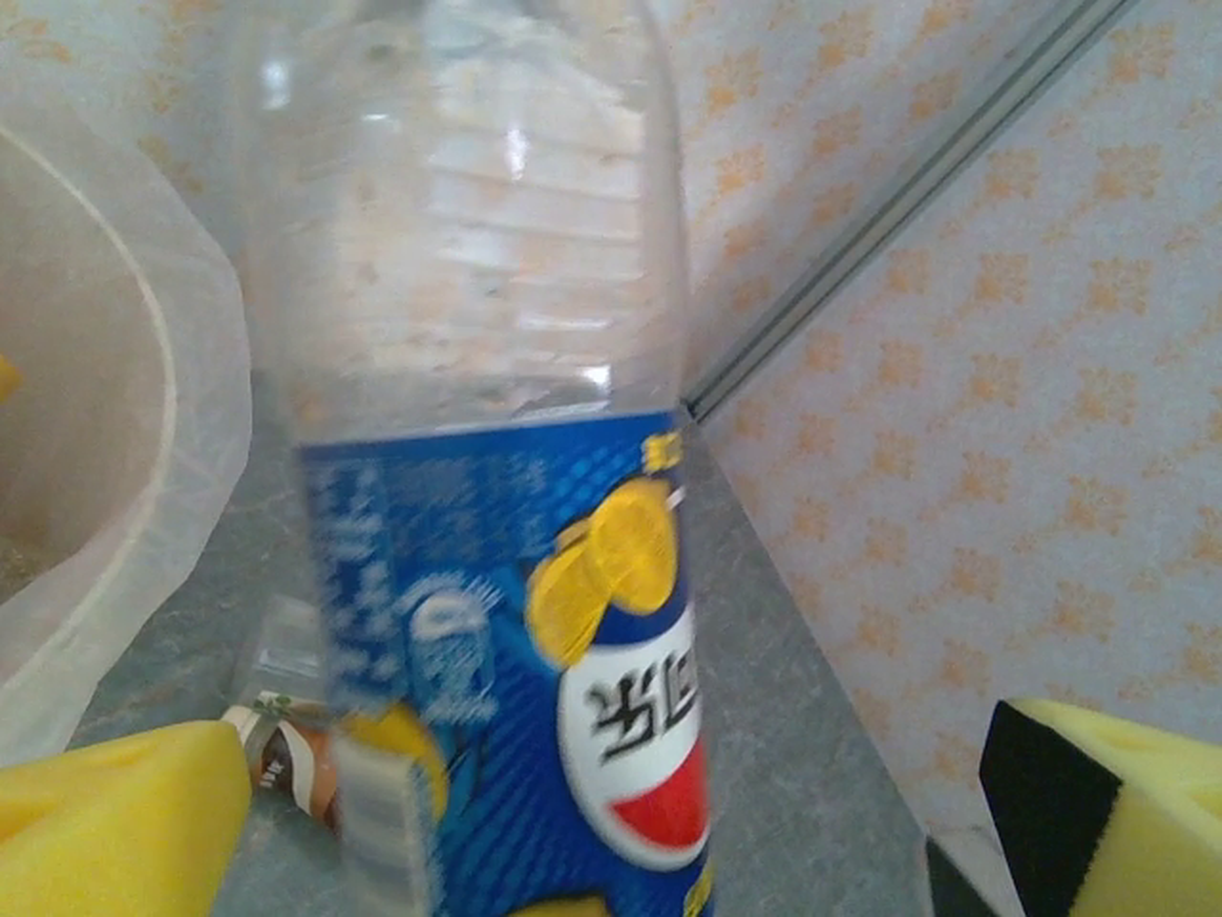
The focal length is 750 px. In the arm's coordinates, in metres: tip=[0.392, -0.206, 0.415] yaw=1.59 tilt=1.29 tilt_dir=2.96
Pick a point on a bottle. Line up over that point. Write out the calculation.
Bottle: pixel (472, 774)
Going straight down, the gripper lands at: (611, 738)
Offset right in the picture ≈ -0.014 m
Offset up in the picture ≈ -0.005 m
Picture right, in the arm's axes = (cos(yaw), sin(yaw)) = (cos(1.59), sin(1.59)) = (-0.019, 1.000)
Picture up, in the arm's axes = (-sin(yaw), cos(yaw)) = (-1.000, -0.019)
Move = offset right · picture right + offset up · picture up = -0.014 · (-0.019, 1.000) + (-0.005) · (-1.000, -0.019) = (0.005, -0.014) m
Goal = tip + move = (0.392, -0.206) + (0.005, -0.014) = (0.397, -0.220) m
Length of the move = √(0.005² + (-0.014)²) = 0.015 m
Lined up before the move (within 0.02 m)? 0.015 < 0.02, so yes
